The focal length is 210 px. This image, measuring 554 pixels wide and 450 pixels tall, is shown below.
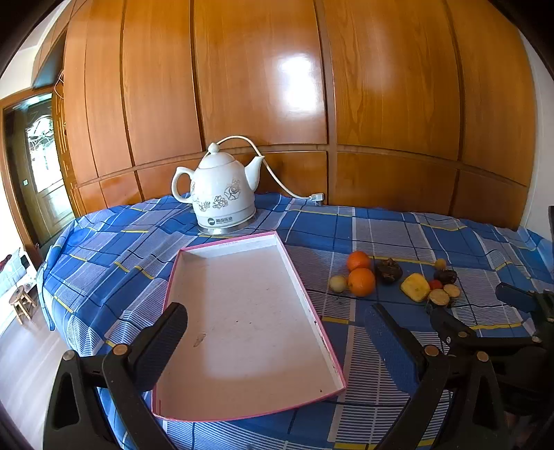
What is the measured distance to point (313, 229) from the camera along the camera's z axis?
1.487 ft

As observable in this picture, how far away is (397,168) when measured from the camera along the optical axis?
0.480 metres

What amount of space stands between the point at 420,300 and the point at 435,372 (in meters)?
0.268

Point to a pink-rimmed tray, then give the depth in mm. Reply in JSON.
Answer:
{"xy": [311, 312], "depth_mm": 241}

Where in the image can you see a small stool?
(21, 302)

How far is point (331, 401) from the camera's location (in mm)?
163

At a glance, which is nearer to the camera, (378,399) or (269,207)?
(378,399)

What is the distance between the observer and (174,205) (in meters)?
0.674

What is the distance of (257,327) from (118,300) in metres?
0.247

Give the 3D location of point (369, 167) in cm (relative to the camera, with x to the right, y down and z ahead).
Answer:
(25.1, -19.9, 50.3)

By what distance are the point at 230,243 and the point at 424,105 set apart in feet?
1.909

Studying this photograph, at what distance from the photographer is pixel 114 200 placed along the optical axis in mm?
859

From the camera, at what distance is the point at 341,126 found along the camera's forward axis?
468 millimetres

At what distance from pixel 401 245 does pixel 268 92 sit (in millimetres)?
497

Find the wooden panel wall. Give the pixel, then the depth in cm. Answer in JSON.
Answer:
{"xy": [311, 87], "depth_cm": 43.1}

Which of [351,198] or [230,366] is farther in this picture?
[351,198]

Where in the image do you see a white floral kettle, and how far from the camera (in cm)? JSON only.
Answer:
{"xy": [223, 191], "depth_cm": 43.0}

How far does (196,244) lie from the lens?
17.43 inches

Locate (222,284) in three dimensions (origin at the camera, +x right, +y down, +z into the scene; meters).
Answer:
(-0.085, 0.067, 0.326)

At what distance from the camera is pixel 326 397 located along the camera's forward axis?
14.6 cm

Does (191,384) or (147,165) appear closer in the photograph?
(191,384)
